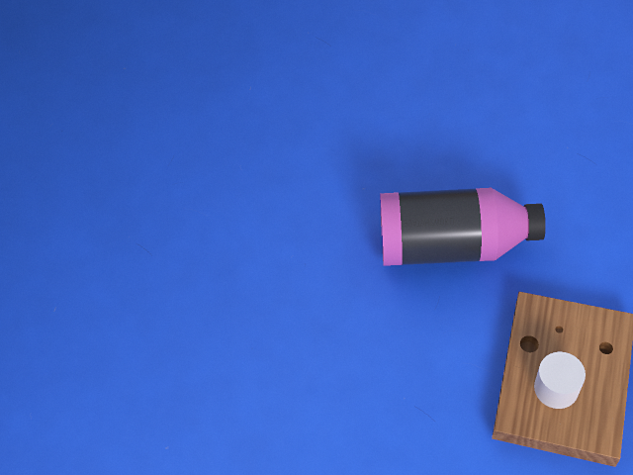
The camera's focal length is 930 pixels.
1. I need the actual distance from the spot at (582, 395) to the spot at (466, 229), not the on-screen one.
Roughly 6.0 in
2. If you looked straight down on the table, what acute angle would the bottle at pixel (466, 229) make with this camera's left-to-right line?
Roughly 1 deg
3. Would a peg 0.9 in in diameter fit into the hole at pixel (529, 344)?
Nope
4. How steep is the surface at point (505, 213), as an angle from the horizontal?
Roughly 35 deg
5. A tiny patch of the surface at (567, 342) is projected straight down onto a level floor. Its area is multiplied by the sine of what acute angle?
Roughly 90 deg
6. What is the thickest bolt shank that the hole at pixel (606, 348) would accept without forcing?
Roughly 0.4 in
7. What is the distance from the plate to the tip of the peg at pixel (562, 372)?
Roughly 1.1 in
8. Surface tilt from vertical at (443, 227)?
Roughly 57 deg
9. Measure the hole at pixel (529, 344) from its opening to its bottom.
Roughly 0.4 in
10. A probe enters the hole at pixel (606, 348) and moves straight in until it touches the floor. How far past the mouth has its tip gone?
Roughly 0.5 in
